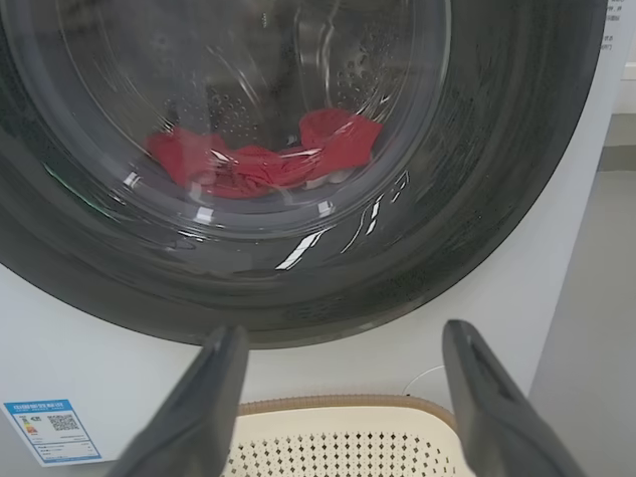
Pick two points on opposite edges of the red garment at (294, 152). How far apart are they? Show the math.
Physical span: about 20.7 cm
Edges: (164, 168), (373, 143)
Span in the image = sqrt((373 - 164)^2 + (168 - 143)^2) = 210 px
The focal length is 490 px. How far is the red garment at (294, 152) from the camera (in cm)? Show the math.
Depth = focal length * physical span / span in the image = 490 * 20.7 / 210 = 48.3 cm
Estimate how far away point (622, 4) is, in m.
0.36
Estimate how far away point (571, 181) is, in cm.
44.8
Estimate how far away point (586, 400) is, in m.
0.71
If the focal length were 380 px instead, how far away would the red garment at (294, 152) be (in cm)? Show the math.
Depth = focal length * physical span / span in the image = 380 * 20.7 / 210 = 37.5 cm
